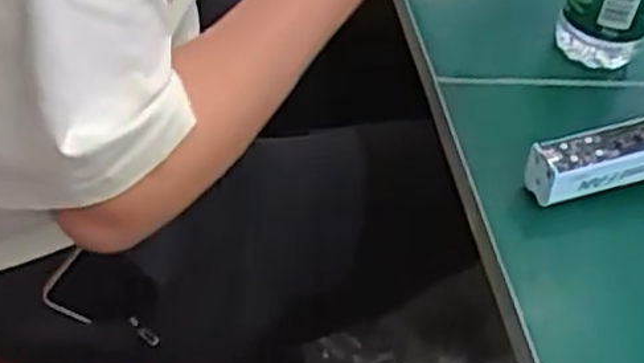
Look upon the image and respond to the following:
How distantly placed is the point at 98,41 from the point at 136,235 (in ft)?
0.418

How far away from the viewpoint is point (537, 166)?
53.6 cm

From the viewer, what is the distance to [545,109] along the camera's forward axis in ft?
2.132

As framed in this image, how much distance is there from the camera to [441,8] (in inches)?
38.58

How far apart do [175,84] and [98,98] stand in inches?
2.09

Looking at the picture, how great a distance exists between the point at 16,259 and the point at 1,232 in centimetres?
2.4

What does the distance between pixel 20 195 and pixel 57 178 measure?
38 millimetres

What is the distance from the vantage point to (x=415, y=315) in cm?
138.4

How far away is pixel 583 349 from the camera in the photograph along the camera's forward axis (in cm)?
49.3

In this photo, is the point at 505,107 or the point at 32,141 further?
the point at 505,107

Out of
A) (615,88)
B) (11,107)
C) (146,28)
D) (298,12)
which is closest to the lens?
(11,107)

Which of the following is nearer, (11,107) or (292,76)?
(11,107)

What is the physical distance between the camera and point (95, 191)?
1.531 ft

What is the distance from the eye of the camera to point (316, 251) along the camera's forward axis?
27.94 inches

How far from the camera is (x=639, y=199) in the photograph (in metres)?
0.565

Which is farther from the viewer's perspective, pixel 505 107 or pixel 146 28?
pixel 505 107

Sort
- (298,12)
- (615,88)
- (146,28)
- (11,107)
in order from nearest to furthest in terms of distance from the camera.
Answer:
(11,107)
(146,28)
(298,12)
(615,88)

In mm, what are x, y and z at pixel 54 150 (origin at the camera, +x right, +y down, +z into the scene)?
(-130, -15, 423)

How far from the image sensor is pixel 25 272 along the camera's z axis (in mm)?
608

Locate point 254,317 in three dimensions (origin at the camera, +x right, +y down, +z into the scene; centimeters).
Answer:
(-5.4, 10.6, 70.5)

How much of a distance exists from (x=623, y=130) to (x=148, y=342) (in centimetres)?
36.1

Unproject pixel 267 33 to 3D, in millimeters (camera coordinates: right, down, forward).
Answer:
(-33, -89, 531)

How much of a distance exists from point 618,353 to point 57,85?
325 millimetres
